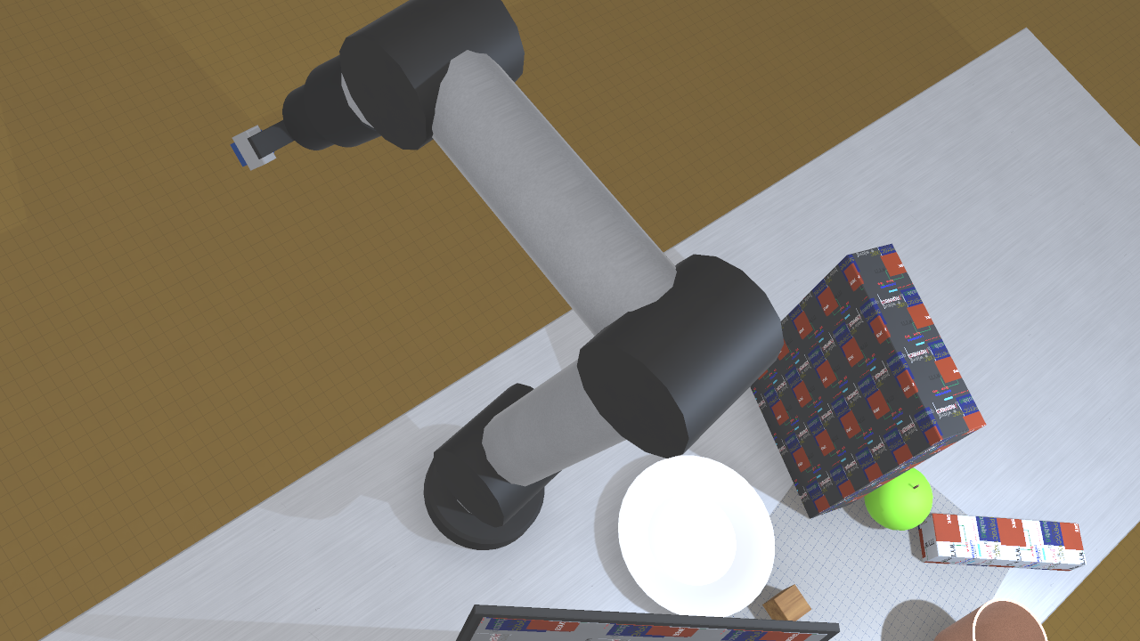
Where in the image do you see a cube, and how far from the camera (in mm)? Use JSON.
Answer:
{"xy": [787, 604], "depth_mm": 1212}

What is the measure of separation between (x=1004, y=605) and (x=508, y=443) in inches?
24.05

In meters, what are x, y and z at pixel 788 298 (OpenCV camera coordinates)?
(0.280, -0.028, 1.424)

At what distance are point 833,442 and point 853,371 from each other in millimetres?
104

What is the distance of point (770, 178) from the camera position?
7.947 ft

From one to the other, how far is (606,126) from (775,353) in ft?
5.463

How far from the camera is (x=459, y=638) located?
1.002 metres

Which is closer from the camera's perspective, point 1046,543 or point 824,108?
point 1046,543

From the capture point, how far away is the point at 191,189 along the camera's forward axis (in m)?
2.062

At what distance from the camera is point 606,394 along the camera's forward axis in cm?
75.7

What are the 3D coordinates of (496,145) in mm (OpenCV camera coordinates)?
(-52, -125, 793)

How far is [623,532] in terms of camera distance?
121.3cm

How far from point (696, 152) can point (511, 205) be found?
5.465 feet

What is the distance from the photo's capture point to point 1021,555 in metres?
1.309

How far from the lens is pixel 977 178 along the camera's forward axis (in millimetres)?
1597

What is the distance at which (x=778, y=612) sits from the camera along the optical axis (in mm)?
1214

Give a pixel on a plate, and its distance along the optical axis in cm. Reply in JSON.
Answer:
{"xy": [696, 537], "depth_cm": 124.8}

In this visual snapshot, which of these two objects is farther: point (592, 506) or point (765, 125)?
point (765, 125)

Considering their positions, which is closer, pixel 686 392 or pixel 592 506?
pixel 686 392
